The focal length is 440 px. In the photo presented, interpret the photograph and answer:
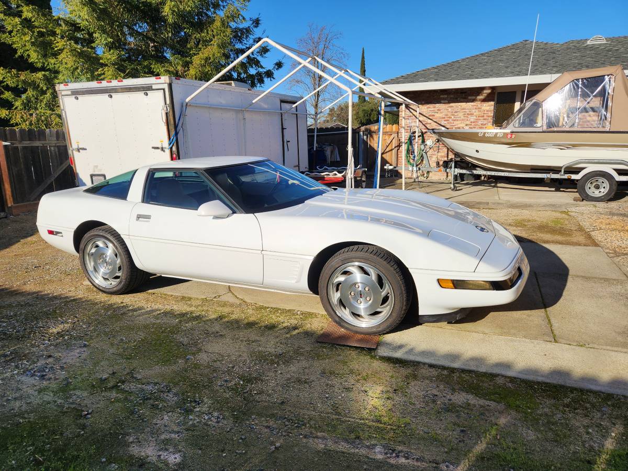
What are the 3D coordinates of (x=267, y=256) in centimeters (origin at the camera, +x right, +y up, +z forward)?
(-41, -18, 379)

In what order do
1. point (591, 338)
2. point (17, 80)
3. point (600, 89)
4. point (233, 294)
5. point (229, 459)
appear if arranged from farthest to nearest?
point (17, 80), point (600, 89), point (233, 294), point (591, 338), point (229, 459)

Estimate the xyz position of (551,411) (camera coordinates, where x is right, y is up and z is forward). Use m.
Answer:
(1.41, -1.04, 2.59)

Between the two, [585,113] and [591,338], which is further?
[585,113]

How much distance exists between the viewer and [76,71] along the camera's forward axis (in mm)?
15766

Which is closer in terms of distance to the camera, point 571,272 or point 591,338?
point 591,338

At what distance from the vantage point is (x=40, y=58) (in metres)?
16.9

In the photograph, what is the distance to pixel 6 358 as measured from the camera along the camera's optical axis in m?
3.43

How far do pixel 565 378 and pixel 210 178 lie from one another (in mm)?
3305

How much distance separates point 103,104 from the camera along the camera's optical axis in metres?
7.89

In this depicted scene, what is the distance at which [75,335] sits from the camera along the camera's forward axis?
3.79 m

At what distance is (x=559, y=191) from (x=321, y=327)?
9.72m

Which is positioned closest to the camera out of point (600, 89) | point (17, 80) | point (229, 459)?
point (229, 459)

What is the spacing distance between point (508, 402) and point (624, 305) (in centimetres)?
214

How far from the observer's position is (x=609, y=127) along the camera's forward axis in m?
9.24

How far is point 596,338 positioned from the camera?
11.2 ft

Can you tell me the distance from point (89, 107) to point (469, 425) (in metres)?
8.16

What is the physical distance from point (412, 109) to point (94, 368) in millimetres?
12884

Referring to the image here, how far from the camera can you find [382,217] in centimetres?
372

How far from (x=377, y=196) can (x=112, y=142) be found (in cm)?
574

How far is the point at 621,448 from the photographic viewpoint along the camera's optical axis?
2.25 meters

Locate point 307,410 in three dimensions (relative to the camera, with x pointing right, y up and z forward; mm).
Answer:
(-37, -1072, 2678)
